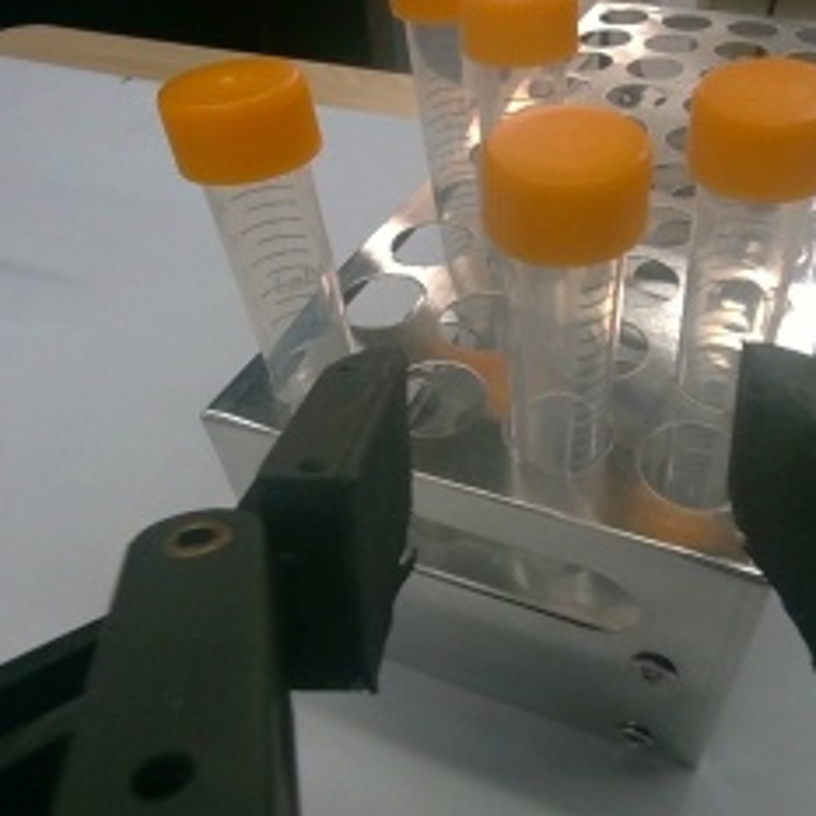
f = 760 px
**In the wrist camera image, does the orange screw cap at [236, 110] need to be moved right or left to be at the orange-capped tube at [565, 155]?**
right

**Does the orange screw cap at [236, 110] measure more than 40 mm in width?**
no

